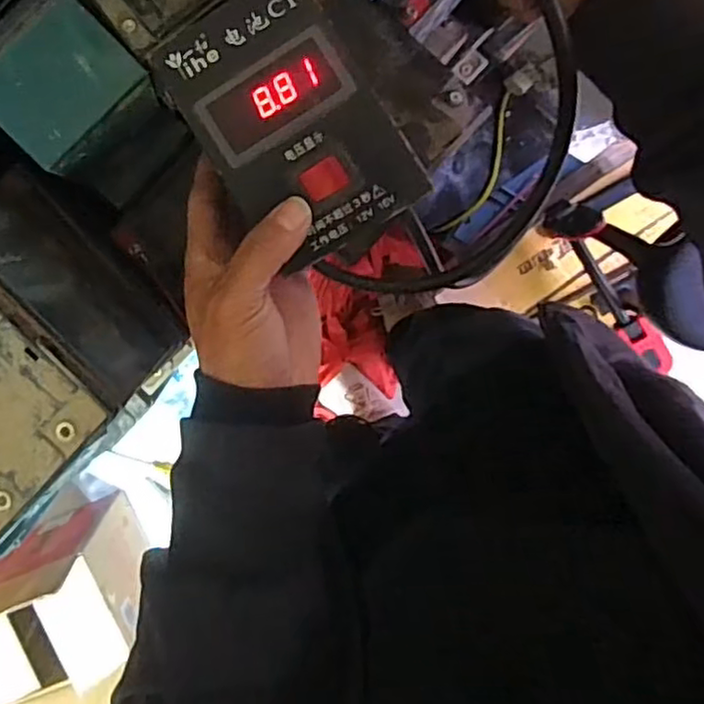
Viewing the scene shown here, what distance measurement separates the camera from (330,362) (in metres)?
1.277

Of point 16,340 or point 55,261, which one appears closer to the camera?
point 16,340

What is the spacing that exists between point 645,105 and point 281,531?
275 millimetres

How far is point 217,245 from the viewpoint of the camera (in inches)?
14.67

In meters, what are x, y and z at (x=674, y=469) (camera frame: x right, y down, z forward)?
(0.136, 0.045, 0.340)

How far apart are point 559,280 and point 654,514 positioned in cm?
79.2

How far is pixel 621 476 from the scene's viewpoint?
14.12 inches

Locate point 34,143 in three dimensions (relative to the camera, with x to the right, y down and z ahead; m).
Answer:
(-0.212, -0.138, 0.388)

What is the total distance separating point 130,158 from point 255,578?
0.371m

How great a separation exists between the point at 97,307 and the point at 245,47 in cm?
24.8

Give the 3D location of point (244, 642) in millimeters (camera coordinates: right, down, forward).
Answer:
(-55, 131, 336)

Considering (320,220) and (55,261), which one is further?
(55,261)

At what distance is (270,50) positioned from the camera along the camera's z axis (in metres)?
0.321

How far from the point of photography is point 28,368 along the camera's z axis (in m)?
0.368

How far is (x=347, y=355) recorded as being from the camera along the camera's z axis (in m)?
1.304

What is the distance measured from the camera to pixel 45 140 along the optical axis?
0.389 meters

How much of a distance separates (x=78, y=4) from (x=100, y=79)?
2.09 inches

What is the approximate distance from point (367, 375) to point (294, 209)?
1038 mm

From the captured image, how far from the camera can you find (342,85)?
32.5cm

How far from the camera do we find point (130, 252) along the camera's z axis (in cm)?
57.9
